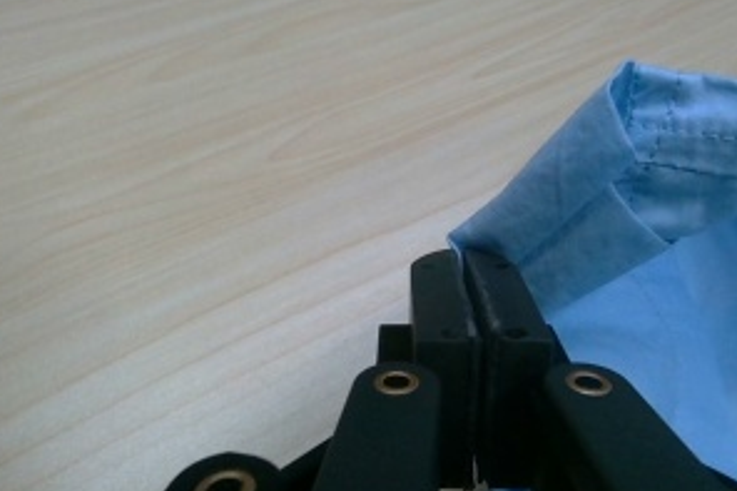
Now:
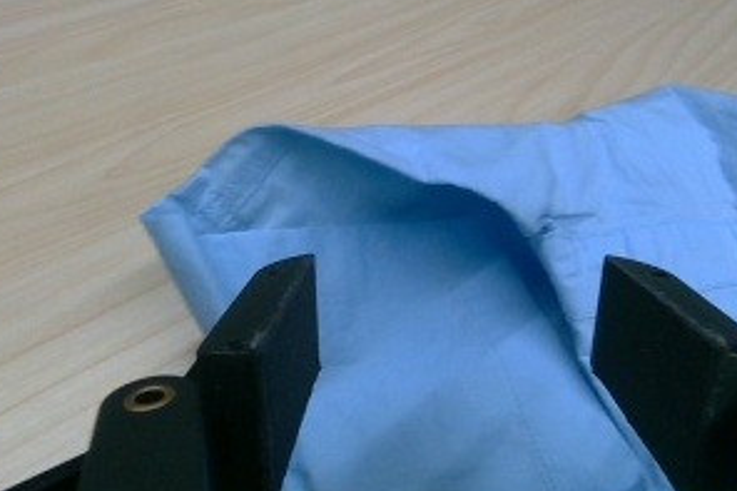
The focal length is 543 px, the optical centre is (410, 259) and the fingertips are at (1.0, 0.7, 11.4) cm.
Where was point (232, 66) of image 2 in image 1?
[377, 60]
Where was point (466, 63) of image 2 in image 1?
[601, 60]
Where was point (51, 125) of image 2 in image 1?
[222, 111]
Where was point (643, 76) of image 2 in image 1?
out of view
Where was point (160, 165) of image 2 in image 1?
[318, 149]
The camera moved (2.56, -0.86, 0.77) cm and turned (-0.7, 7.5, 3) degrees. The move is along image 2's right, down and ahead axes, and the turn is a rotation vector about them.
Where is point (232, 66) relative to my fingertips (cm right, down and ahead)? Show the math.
Match in image 1: (377, 60)
Lens distortion: small
Without the rotation = (377, 60) rotated by (0.7, -7.5, -3) degrees = (293, 53)
Parallax in x = 293 - 232 = 61 px
Pixels from centre = 293 - 410 = -117 px
Depth = (focal length × move right - pixels from centre × move ahead) / parallax = (543 × 2.56 - (-117) × 0.77) / 61 = (1390.08 - (-90.09)) / 61 = 1480.17 / 61 = 24.3 cm
Right of the camera = (x - centre x) × depth / focal length = (232 - 410) × 24.3 / 543 = -8.0 cm
Down from the camera = (y - centre y) × depth / focal length = (66 - 259) × 24.3 / 543 = -8.6 cm
From the fingertips = (right, down, depth) - fingertips = (-8.0, -8.6, 24.3) - (1.0, 0.7, 11.4) = (-9.0, -9.3, 12.9) cm
Would closing now pinch that exact spot? no
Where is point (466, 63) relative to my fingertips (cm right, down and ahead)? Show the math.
Match in image 1: (601, 60)
Lens distortion: small
Without the rotation = (601, 60) rotated by (0.7, -7.5, -3) degrees = (515, 52)
Parallax in x = 515 - 466 = 49 px
Pixels from centre = 515 - 410 = 105 px
Depth = (focal length × move right - pixels from centre × move ahead) / parallax = (543 × 2.56 - 105 × 0.77) / 49 = (1390.08 - 80.85) / 49 = 1309.23 / 49 = 26.7 cm
Right of the camera = (x - centre x) × depth / focal length = (466 - 410) × 26.7 / 543 = 2.8 cm
Down from the camera = (y - centre y) × depth / focal length = (63 - 259) × 26.7 / 543 = -9.6 cm
From the fingertips = (right, down, depth) - fingertips = (2.8, -9.6, 26.7) - (1.0, 0.7, 11.4) = (1.8, -10.3, 15.3) cm
Would closing now pinch that exact spot? no
